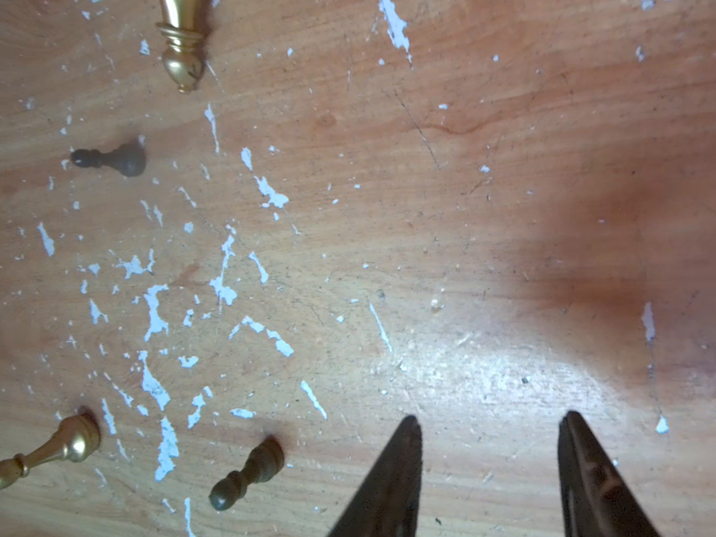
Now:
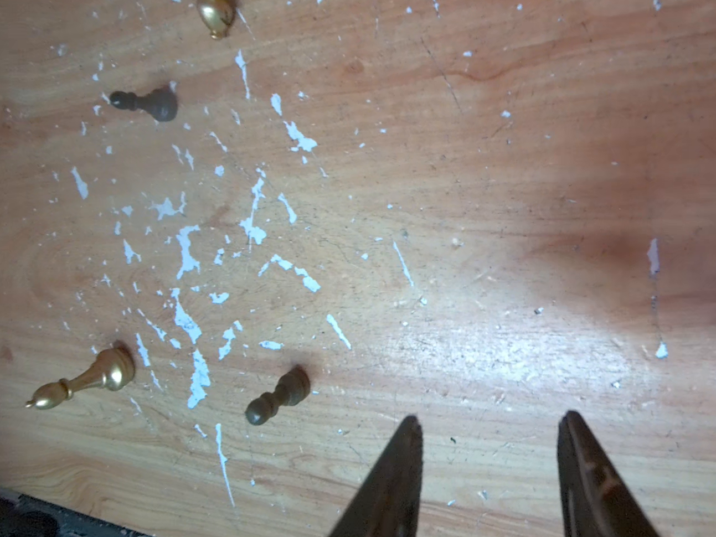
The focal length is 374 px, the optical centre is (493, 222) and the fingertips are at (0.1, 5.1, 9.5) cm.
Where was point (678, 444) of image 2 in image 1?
[685, 531]
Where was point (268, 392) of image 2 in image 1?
[237, 469]
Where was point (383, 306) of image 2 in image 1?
[360, 372]
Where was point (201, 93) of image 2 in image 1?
[170, 147]
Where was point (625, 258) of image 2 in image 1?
[618, 324]
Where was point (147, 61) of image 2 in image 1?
[116, 114]
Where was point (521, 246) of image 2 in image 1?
[505, 309]
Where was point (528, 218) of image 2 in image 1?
[511, 280]
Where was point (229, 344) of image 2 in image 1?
[199, 411]
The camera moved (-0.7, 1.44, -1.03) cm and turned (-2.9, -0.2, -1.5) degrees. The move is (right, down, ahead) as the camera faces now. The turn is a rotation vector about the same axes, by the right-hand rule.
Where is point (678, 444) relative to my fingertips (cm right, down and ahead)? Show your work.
Match in image 1: (685, 531)
Lens distortion: small
With the camera's turn undone = (685, 531) rotated by (2.9, 0.2, 1.5) degrees = (671, 506)
Disparity in y = 506 - 444 = 62 px
Pixels from centre = 506 - 222 = 284 px
Depth = (focal length * move down - pixels from centre * move ahead) / disparity = (374 * 1.44 - 284 * (-1.03)) / 62 = (538.56 - (-292.52)) / 62 = 831.08 / 62 = 13.4 cm
Right of the camera: about 6.6 cm
Down from the camera: about 7.5 cm
Offset = (right, down, depth) - fingertips = (6.6, 7.5, 13.4) - (0.1, 5.1, 9.5) = (6.5, 2.4, 3.9) cm
Between the fingers? no
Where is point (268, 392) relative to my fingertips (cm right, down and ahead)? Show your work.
Match in image 1: (237, 469)
Lens distortion: small, but non-square pixels can throw off triangulation
Depth: about 18.1 cm
Right of the camera: about -10.9 cm
Down from the camera: about 7.7 cm
Offset = (right, down, depth) - fingertips = (-10.9, 7.7, 18.1) - (0.1, 5.1, 9.5) = (-11.0, 2.6, 8.6) cm
Between the fingers? no
